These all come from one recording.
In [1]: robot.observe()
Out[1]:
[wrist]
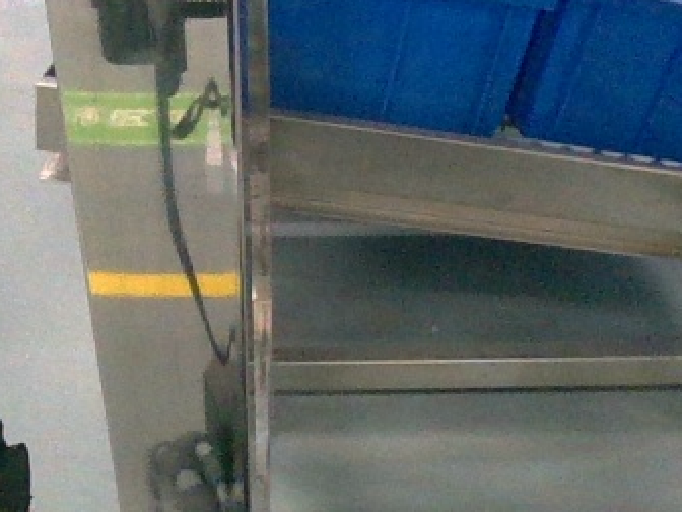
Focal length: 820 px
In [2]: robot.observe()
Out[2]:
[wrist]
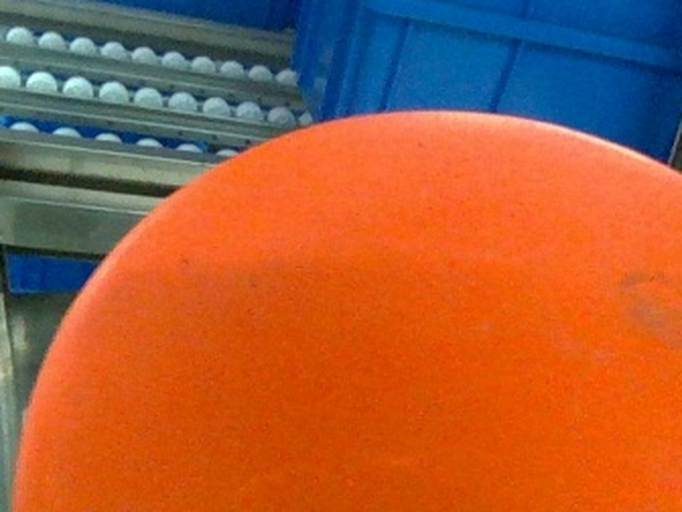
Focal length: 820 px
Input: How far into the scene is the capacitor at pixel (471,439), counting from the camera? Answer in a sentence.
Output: Along the camera's viewing axis, the capacitor at pixel (471,439) is 63 millimetres out.
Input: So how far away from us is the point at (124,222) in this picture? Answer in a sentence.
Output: The picture puts the point at (124,222) at a depth of 615 millimetres.
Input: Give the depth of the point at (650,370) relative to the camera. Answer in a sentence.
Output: The distance between the lens and the point at (650,370) is 67 millimetres.
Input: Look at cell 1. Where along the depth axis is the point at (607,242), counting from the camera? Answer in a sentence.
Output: Measured from the camera, the point at (607,242) is 931 millimetres away.
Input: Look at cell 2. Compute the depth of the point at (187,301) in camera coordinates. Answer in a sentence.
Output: As far as I can tell, the point at (187,301) is 67 millimetres from the camera.
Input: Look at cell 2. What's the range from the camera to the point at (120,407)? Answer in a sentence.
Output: The point at (120,407) sits 64 millimetres from the camera.
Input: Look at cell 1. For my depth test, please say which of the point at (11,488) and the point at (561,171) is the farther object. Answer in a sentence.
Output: For the point at (11,488) versus the point at (561,171), the deeper object is the point at (561,171).
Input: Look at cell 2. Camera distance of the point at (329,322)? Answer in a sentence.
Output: From where the picture was taken, the point at (329,322) is about 67 millimetres away.
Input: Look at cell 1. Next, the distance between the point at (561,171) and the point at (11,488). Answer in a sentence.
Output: In the real scene, the point at (561,171) and the point at (11,488) are separated by 836 millimetres, point to point.
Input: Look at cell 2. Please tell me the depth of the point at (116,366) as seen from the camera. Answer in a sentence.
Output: Relative to the camera, the point at (116,366) sits at a depth of 65 millimetres.
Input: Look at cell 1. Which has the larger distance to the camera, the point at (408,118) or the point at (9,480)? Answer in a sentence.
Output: Of the pair the point at (408,118) and the point at (9,480), the one farther out is the point at (408,118).
